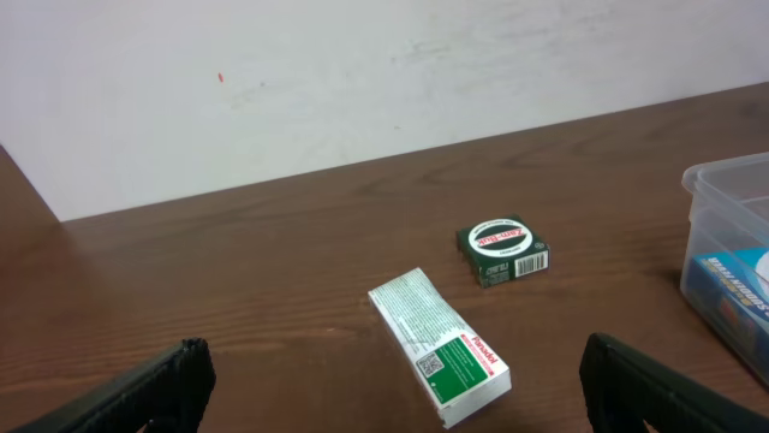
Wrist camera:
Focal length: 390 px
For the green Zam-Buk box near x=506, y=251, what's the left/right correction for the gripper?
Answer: 4.0 inches to the right
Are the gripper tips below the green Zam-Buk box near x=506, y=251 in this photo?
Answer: yes
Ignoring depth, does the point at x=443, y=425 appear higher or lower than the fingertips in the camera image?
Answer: lower
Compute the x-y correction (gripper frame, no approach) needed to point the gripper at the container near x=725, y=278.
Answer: 8.6 inches to the right, then 2.9 inches down
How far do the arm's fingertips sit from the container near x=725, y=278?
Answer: 10.5 inches
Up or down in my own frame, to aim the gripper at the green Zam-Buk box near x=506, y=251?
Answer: down
